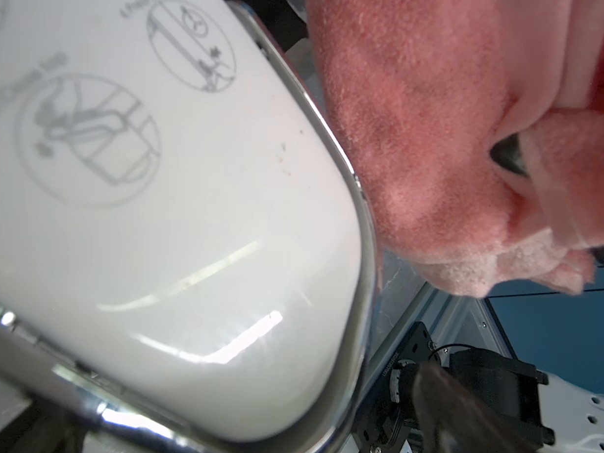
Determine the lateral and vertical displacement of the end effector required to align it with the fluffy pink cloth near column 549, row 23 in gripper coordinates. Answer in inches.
right 3.1 inches, up 3.4 inches

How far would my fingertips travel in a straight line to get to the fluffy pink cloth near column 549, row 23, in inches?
4.8 inches

